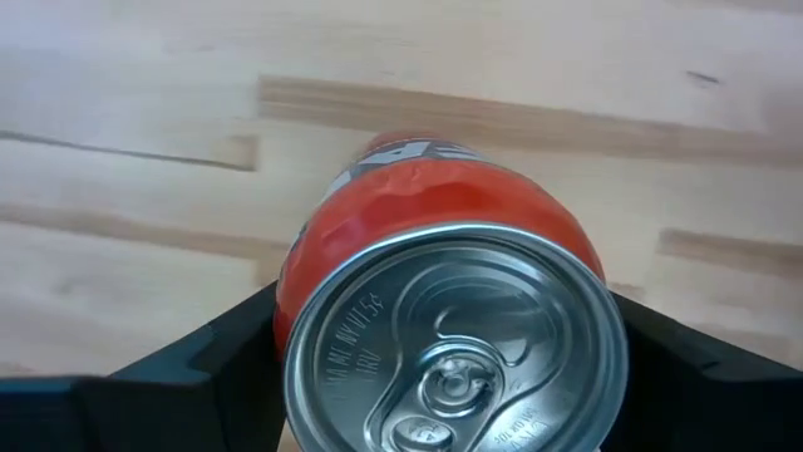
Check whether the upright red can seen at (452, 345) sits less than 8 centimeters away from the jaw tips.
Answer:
Yes
